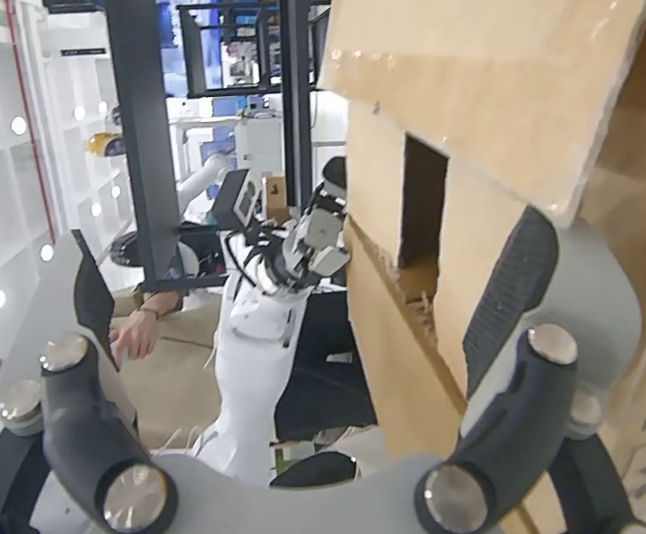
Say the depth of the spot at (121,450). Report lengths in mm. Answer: The spot at (121,450) sits about 69 mm away.
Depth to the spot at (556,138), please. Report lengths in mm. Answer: Looks like 96 mm.
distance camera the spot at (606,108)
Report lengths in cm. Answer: I'd say 8.4 cm.
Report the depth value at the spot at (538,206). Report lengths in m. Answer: 0.096 m, roughly.
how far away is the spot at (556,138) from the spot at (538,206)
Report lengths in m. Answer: Approximately 0.017 m.
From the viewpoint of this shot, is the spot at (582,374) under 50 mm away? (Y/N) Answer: N.
